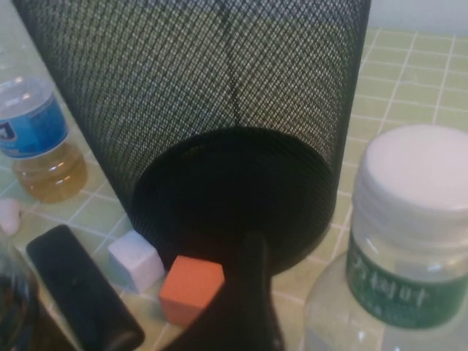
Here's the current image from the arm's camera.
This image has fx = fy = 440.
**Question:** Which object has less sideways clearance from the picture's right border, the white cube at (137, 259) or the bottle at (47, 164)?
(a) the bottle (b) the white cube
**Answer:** b

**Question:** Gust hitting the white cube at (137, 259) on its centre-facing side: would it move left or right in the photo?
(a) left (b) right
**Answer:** a

